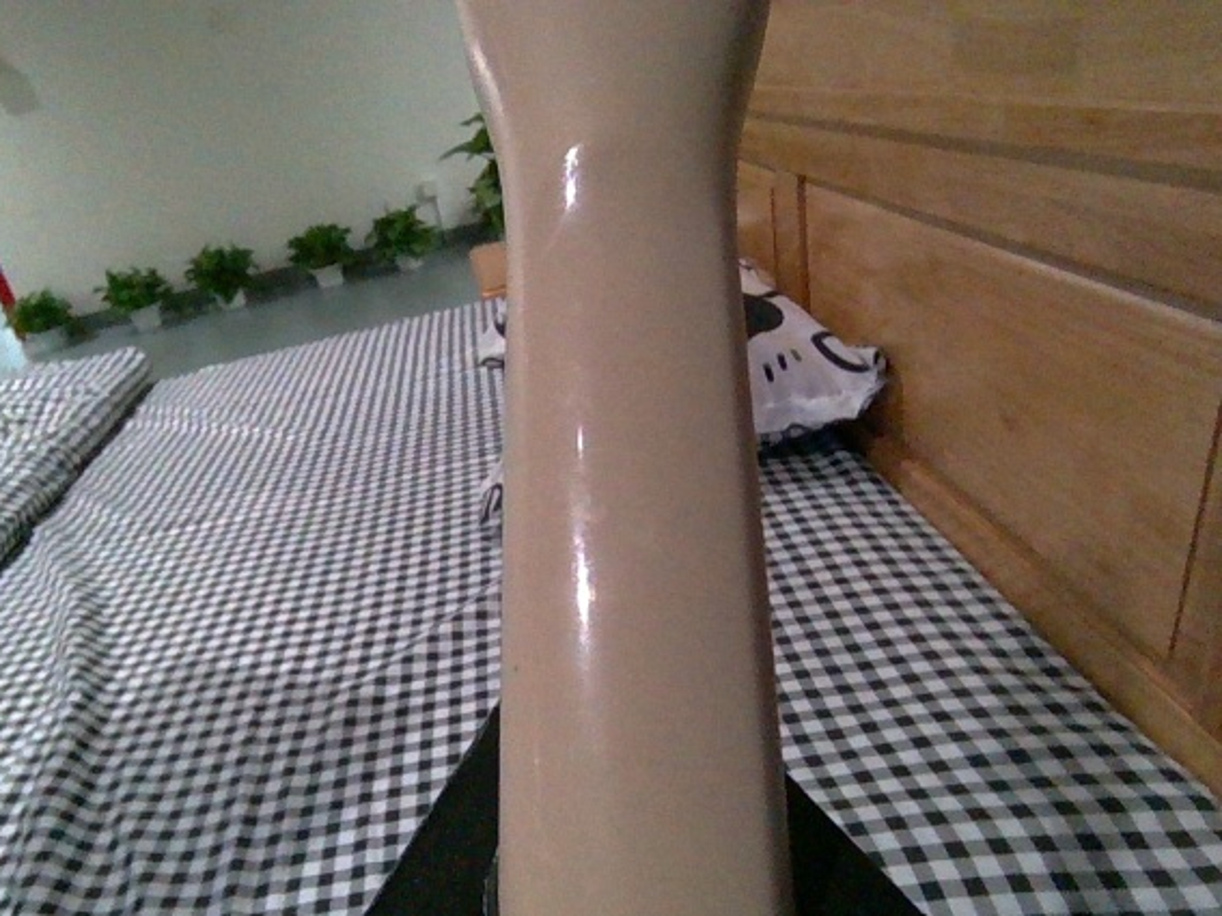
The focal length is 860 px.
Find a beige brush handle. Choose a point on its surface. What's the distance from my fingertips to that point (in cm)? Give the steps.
Where the fingertips would meet: at (600, 720), depth ≈ 10.0 cm
Beige brush handle: at (639, 542), depth ≈ 7.6 cm
Ahead = object depth - fingertip depth = 7.6 - 10.0 = -2.4 cm
Right of the fingertips ≈ 0.1 cm
Down from the fingertips ≈ -2.1 cm
Straight-line distance = sqrt(ahead^2 + right^2 + down^2) = sqrt((-2.4)^2 + 0.1^2 + (-2.1)^2) = 3.2 cm
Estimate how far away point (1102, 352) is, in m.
0.485
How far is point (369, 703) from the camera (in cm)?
66.6
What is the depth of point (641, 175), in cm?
8.6
